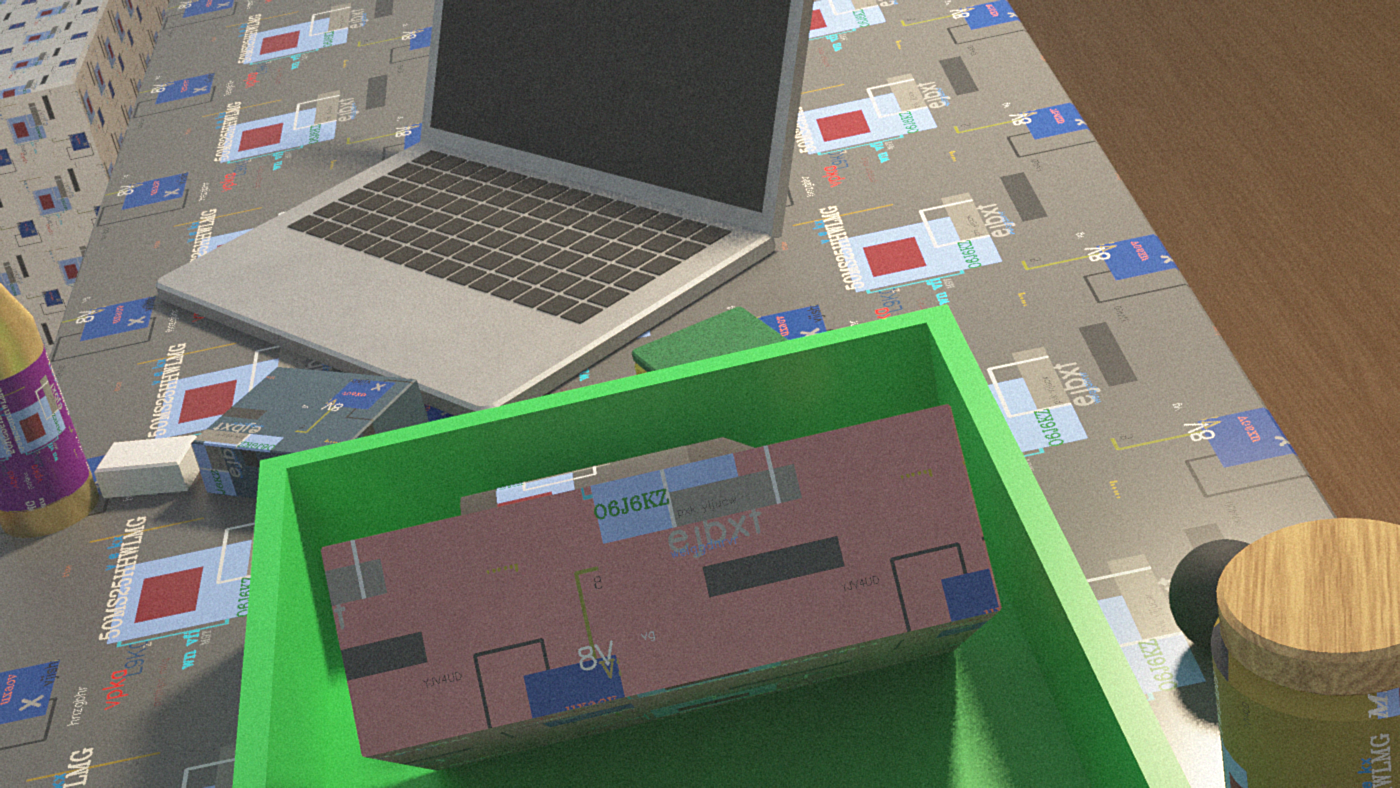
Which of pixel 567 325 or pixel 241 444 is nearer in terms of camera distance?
pixel 241 444

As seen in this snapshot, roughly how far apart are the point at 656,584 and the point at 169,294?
0.659m

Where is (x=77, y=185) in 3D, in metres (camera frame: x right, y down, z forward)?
(-0.720, -0.241, 2.664)

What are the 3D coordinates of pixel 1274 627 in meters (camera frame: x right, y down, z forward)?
(0.162, 0.066, 0.650)

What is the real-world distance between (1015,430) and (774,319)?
17.8 centimetres

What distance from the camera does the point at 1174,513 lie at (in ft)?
3.119

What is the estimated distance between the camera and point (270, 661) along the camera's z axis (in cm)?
84.4

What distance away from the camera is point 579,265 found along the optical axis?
1.232 meters

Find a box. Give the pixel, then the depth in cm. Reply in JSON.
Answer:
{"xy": [300, 421], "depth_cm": 110.1}

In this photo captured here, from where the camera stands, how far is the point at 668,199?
50.35 inches

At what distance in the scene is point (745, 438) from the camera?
0.990m

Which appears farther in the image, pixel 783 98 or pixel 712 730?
pixel 783 98

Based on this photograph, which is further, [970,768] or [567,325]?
[567,325]

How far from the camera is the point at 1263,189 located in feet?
8.506

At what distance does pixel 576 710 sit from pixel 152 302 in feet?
2.205

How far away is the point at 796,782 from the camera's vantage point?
2.762 feet

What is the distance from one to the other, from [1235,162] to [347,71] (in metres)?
1.369

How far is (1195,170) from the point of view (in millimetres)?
2666
